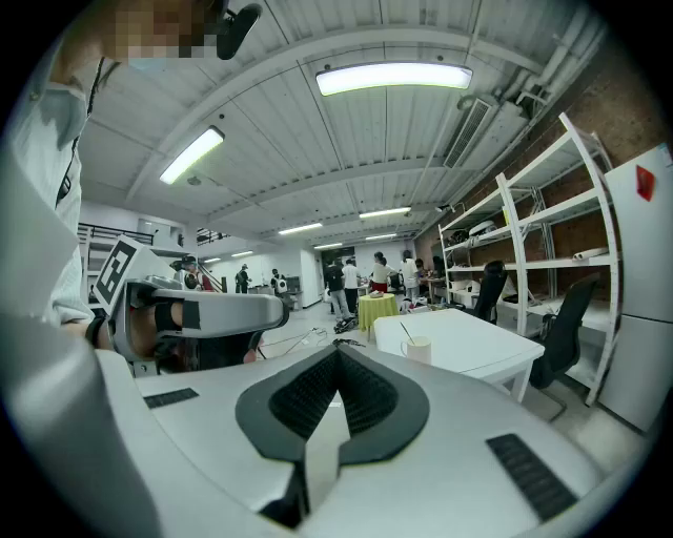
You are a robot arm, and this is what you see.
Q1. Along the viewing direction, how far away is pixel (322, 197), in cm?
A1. 343.3 centimetres from the camera.

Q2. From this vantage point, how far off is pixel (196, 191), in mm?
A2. The camera is 2254 millimetres from pixel (196, 191).

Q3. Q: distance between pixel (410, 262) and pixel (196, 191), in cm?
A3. Around 484.2 centimetres, point to point.

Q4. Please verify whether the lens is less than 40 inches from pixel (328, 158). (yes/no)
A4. No.

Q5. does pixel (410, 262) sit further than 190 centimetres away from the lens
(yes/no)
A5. Yes.

